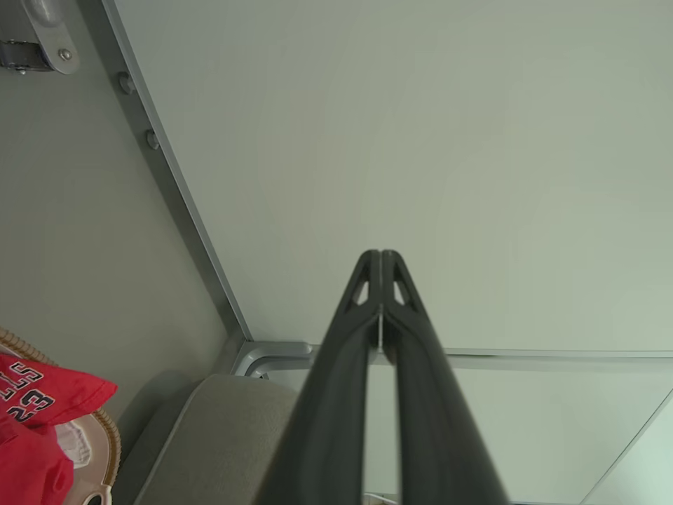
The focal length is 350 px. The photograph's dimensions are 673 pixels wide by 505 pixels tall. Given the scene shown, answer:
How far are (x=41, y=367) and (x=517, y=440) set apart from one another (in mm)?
1183

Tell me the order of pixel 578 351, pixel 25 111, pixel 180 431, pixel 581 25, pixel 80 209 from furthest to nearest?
1. pixel 578 351
2. pixel 180 431
3. pixel 80 209
4. pixel 25 111
5. pixel 581 25

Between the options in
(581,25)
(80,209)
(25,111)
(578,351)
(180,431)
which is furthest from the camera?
(578,351)

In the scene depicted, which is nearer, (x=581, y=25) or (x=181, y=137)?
(x=581, y=25)

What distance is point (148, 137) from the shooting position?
67.8 cm

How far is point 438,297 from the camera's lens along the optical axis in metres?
0.734

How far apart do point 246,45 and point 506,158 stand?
1.432ft

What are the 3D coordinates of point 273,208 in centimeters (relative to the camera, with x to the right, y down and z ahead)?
(-11.8, -8.5, 66.7)

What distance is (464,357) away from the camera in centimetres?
83.0

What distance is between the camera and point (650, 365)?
2.419 feet

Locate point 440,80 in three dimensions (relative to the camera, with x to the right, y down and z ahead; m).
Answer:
(0.152, -0.252, 0.475)

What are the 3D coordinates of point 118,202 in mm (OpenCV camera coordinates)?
(-375, -88, 617)

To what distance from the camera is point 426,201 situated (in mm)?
600

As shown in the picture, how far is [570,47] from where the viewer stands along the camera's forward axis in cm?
41.1

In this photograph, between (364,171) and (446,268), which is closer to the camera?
(364,171)

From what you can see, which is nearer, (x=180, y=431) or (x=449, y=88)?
(x=449, y=88)

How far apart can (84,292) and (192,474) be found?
0.327 m

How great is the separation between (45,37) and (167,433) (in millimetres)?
623

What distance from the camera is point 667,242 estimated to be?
543 mm

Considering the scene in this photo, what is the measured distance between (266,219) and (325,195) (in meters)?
0.137

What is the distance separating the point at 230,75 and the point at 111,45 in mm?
239

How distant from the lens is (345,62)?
1.606 ft

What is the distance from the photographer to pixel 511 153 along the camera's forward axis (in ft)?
1.692
